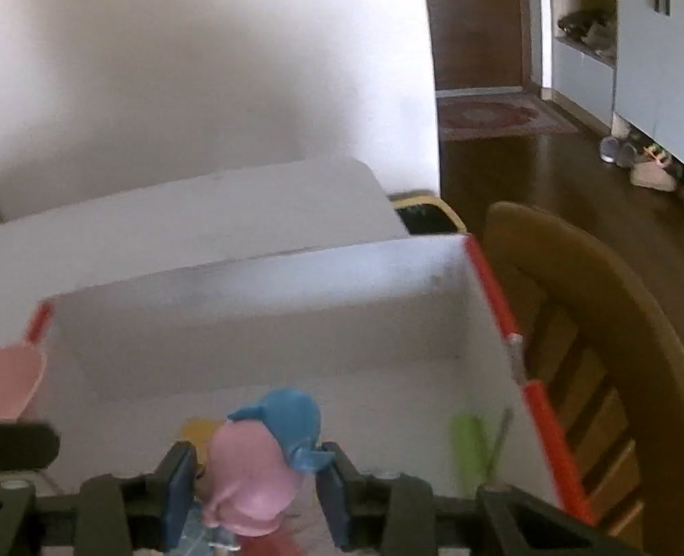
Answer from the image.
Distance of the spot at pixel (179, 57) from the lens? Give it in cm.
In camera coordinates, the spot at pixel (179, 57) has a depth of 105.7cm.
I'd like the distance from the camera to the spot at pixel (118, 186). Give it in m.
The camera is separated from the spot at pixel (118, 186) by 1.213m.
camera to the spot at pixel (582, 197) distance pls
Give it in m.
The spot at pixel (582, 197) has a depth from the camera of 1.820m.
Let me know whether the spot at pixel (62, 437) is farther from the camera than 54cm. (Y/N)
N
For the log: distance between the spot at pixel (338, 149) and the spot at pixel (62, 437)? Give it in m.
The direct distance between the spot at pixel (338, 149) and the spot at pixel (62, 437) works out to 1.094m.
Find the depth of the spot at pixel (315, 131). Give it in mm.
The distance from the camera to the spot at pixel (315, 131) is 1227mm.
